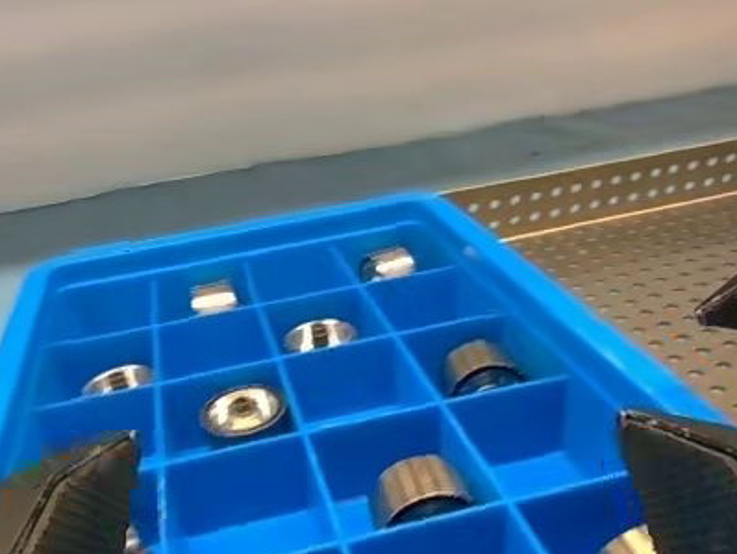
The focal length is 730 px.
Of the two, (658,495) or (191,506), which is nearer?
(658,495)

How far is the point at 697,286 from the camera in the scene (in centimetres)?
42.8

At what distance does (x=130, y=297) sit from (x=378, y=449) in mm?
171

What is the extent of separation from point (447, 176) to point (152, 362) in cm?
35.3

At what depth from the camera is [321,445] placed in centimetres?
24.9

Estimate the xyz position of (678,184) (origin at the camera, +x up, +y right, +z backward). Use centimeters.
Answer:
(6.4, 21.6, -53.5)

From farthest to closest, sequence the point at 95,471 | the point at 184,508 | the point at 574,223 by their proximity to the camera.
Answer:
1. the point at 574,223
2. the point at 184,508
3. the point at 95,471

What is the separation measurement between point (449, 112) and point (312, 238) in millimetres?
360

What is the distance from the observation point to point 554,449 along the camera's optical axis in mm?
277

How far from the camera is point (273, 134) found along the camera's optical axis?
0.663 m

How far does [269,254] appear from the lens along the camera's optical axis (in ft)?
1.251

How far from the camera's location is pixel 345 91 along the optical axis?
0.669 meters

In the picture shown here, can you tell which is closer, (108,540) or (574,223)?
(108,540)

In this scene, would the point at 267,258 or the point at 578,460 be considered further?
the point at 267,258

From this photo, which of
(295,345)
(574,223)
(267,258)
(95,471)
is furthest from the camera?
(574,223)

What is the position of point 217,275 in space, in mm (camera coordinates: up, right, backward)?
(1, -78, -374)

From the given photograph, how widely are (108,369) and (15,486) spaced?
25.5 centimetres

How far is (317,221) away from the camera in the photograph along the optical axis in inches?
15.37

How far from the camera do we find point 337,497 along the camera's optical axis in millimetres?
258

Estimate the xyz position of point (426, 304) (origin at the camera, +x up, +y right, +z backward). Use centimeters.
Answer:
(-1.4, 2.8, -36.0)

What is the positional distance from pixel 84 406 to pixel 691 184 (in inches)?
17.45

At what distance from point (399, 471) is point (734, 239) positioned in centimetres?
34.7

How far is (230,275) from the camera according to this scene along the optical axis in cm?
37.6
